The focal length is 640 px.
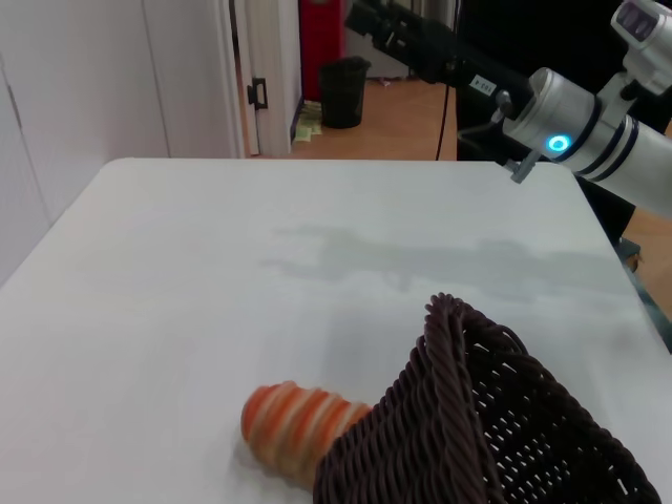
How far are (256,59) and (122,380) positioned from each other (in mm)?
2155

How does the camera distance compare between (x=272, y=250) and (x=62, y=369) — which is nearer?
(x=62, y=369)

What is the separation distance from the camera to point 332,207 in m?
0.825

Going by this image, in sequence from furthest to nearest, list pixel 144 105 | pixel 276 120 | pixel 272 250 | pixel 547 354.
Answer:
pixel 276 120 > pixel 144 105 > pixel 272 250 > pixel 547 354

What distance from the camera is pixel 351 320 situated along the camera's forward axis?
0.629 metres

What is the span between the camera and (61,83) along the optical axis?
818 millimetres

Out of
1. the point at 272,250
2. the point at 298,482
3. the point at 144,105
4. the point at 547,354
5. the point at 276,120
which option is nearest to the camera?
the point at 298,482

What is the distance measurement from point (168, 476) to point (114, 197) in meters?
0.475

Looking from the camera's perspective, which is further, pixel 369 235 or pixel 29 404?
pixel 369 235

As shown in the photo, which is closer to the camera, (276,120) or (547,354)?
(547,354)

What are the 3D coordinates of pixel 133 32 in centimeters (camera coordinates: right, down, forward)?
(-32.6, -37.3, 108.0)

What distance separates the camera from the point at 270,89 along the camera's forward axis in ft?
8.474

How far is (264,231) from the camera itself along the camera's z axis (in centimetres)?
77.5

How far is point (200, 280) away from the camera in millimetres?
689

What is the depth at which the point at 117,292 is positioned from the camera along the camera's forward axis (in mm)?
671

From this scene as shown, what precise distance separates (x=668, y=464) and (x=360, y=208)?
0.454 metres

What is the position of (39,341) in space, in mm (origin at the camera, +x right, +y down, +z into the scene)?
(-271, 82, 605)

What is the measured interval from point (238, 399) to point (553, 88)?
0.375 metres

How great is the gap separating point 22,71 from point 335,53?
2.538m

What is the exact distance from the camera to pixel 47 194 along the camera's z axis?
77.7 centimetres

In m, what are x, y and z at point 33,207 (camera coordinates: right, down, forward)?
(-0.340, -0.055, 0.743)

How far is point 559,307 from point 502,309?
5.6 centimetres

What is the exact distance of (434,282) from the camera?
0.681 meters
